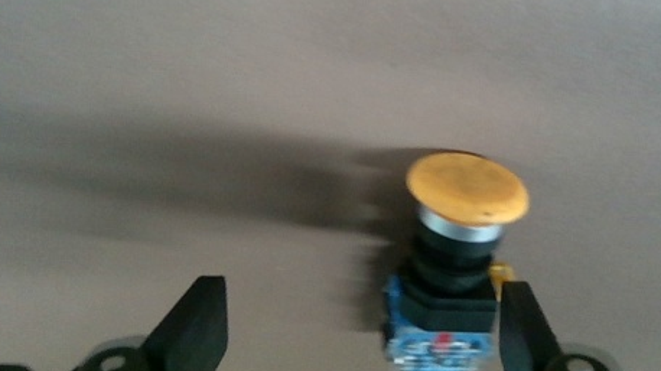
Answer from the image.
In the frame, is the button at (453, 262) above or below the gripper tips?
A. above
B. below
A.
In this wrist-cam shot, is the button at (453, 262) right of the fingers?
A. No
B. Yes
B.
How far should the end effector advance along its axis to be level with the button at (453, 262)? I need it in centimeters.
0.9 cm
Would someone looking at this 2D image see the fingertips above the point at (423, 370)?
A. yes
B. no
A.
